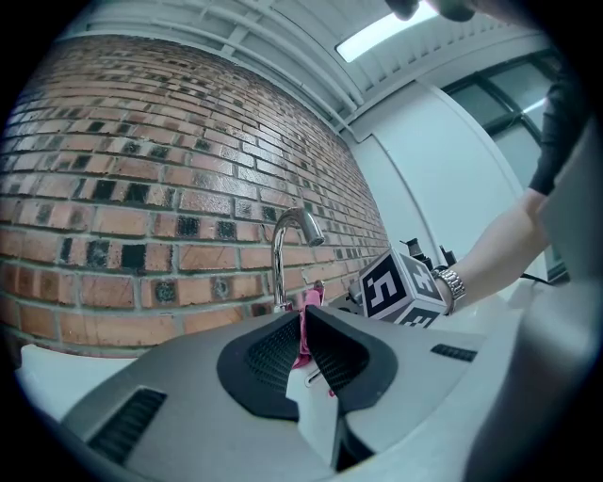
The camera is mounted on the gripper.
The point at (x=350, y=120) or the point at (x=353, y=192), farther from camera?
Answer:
the point at (x=350, y=120)
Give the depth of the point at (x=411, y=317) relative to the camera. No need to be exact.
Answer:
about 0.10 metres
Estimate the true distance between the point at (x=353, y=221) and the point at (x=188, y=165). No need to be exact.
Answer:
about 0.79 metres
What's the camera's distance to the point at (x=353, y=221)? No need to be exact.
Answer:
about 0.80 metres
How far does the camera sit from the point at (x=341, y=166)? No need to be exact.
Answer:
about 1.04 metres
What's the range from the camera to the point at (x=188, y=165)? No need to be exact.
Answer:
about 0.26 metres
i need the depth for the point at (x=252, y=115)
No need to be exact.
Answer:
about 0.48 metres
